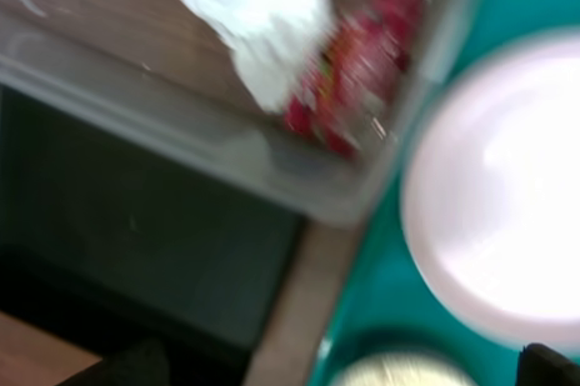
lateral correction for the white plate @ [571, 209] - right
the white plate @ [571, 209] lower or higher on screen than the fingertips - higher
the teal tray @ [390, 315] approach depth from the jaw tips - 0.168 m
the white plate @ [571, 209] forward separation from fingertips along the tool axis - 0.162 m
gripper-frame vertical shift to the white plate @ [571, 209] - 0.037 m down
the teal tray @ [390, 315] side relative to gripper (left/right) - right
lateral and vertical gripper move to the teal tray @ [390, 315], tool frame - 0.035 m right; 0.127 m down
